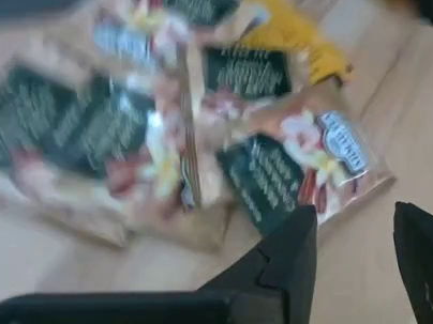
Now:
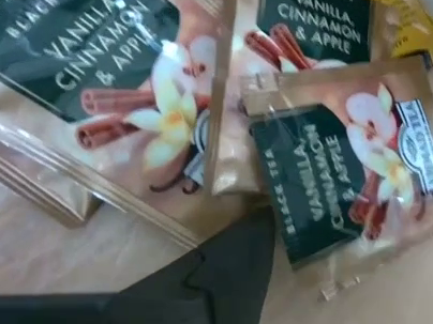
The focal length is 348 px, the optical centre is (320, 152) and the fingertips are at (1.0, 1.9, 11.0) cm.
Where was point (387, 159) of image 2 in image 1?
[317, 156]
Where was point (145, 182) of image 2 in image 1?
[157, 212]
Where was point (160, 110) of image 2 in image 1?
[156, 164]
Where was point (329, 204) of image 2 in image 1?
[282, 196]
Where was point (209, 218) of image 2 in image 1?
[205, 225]
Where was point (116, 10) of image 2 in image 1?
[112, 110]
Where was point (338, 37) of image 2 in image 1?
[264, 84]
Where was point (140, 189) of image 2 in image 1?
[156, 217]
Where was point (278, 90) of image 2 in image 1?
[228, 131]
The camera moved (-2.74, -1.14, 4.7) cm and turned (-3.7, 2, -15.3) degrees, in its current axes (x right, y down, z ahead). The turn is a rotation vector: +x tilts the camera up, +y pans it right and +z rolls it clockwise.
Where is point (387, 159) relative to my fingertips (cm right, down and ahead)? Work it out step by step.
Same point in image 1: (317, 156)
Lens distortion: small
Without the rotation = (317, 156) rotated by (3.7, -2, 15.3) degrees = (307, 131)
Disparity in x = 307 - 387 = -80 px
Pixels from centre = 307 - 320 = -13 px
Depth = (focal length * move right - pixels from centre * move ahead) / disparity = (348 * (-2.74) - (-13) * 4.7) / (-80) = (-953.52 - (-61.1)) / (-80) = -892.42 / (-80) = 11.2 cm
Right of the camera = (x - centre x) * depth / focal length = (387 - 320) * 11.2 / 348 = 2.2 cm
Down from the camera = (y - centre y) * depth / focal length = (159 - 152) * 11.2 / 348 = 0.2 cm
Offset = (right, down, depth) - fingertips = (2.2, 0.2, 11.2) - (1.0, 1.9, 11.0) = (1.2, -1.7, 0.2) cm
Would closing now pinch that exact spot? maybe
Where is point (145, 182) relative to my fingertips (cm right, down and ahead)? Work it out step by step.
Same point in image 1: (157, 212)
Lens distortion: small
Without the rotation = (157, 212) rotated by (3.7, -2, 15.3) degrees = (136, 143)
Disparity in y = 143 - 182 = -39 px
Pixels from centre = 143 - 152 = -9 px
Depth = (focal length * move down - pixels from centre * move ahead) / disparity = (348 * (-1.14) - (-9) * 4.7) / (-39) = (-396.72 - (-42.3)) / (-39) = -354.42 / (-39) = 9.1 cm
Right of the camera = (x - centre x) * depth / focal length = (145 - 320) * 9.1 / 348 = -4.6 cm
Down from the camera = (y - centre y) * depth / focal length = (182 - 152) * 9.1 / 348 = 0.8 cm
Offset = (right, down, depth) - fingertips = (-4.6, 0.8, 9.1) - (1.0, 1.9, 11.0) = (-5.6, -1.1, -1.9) cm
Would closing now pinch that exact spot? no
